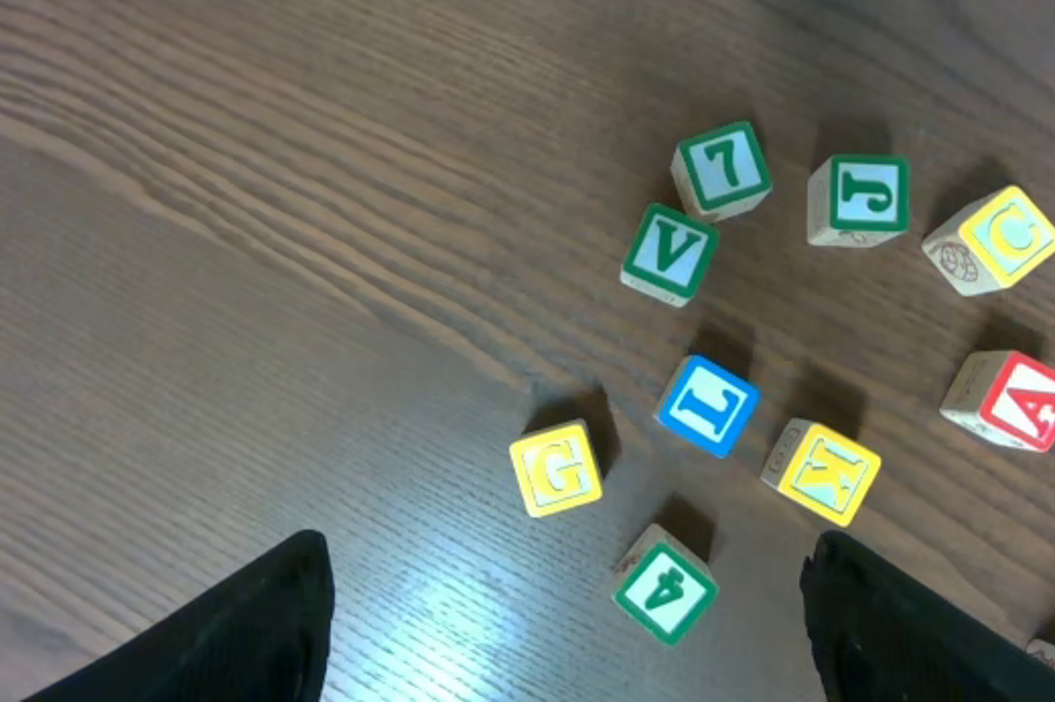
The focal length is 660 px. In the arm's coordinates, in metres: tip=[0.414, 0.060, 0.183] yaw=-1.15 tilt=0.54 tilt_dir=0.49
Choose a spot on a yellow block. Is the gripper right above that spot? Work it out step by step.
Yellow block: at (554, 467)
Spot straight below the gripper: (574, 460)
Error right in the image ≈ -0.008 m
Error up in the image ≈ -0.003 m
Image right, in the arm's axes = (cos(yaw), sin(yaw)) = (cos(-1.15), sin(-1.15)) = (0.408, -0.913)
Image up, in the arm's axes = (-sin(yaw), cos(yaw)) = (0.913, 0.408)
Move = error right × image right + error up × image up = -0.008 × (0.408, -0.913) + (-0.003) × (0.913, 0.408) = (-0.006, 0.006) m
Goal = tip + move = (0.414, 0.060) + (-0.006, 0.006) = (0.408, 0.066) m
Length of the move = √((-0.006)² + 0.006²) = 0.008 m
Lined up (within 0.02 m)? 0.008 < 0.02, so yes
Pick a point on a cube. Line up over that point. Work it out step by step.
Cube: at (717, 165)
Spot straight below the gripper: (574, 460)
Error right in the image ≈ 0.055 m
Error up in the image ≈ 0.115 m
Image right, in the arm's axes = (cos(yaw), sin(yaw)) = (cos(-1.15), sin(-1.15)) = (0.408, -0.913)
Image up, in the arm's axes = (-sin(yaw), cos(yaw)) = (0.913, 0.408)
Move = error right × image right + error up × image up = 0.055 × (0.408, -0.913) + 0.115 × (0.913, 0.408) = (0.127, -0.003) m
Goal = tip + move = (0.414, 0.060) + (0.127, -0.003) = (0.541, 0.057) m
Length of the move = √(0.127² + (-0.003)²) = 0.127 m
Lined up already (within 0.02 m)? 0.127 ≥ 0.02, so no
